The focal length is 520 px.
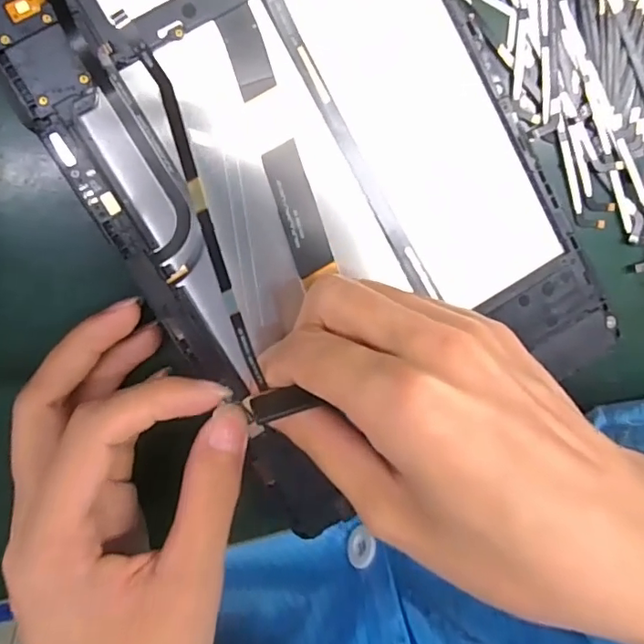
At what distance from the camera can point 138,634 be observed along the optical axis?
0.550ft

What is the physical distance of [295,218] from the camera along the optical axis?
0.181m

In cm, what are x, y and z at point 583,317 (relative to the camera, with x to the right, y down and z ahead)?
(10.1, -0.4, 21.1)

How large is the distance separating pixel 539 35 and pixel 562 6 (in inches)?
0.61

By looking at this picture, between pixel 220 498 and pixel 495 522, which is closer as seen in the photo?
pixel 495 522

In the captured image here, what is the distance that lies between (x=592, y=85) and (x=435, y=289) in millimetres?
116

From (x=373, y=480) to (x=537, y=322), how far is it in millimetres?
94

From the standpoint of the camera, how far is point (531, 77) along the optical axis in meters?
0.210

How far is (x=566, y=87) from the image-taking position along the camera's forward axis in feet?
0.698

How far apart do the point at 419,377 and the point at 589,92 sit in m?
0.163

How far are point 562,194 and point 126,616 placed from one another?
0.222 meters

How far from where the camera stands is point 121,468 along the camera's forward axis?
8.15 inches

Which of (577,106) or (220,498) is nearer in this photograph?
(220,498)

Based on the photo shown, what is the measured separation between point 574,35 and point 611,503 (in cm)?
17.8

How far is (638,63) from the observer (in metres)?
0.219

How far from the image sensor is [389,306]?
160 mm

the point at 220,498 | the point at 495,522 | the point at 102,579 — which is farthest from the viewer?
the point at 220,498

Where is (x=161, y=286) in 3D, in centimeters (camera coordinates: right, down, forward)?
(-5.5, -1.4, 17.7)

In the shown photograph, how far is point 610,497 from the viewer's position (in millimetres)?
153

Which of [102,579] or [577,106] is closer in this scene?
[102,579]

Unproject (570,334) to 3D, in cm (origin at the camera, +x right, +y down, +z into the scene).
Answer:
(9.6, 0.2, 21.2)

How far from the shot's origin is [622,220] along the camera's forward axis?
23.4 centimetres

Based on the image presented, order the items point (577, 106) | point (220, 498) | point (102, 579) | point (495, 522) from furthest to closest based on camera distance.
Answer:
point (577, 106)
point (220, 498)
point (102, 579)
point (495, 522)
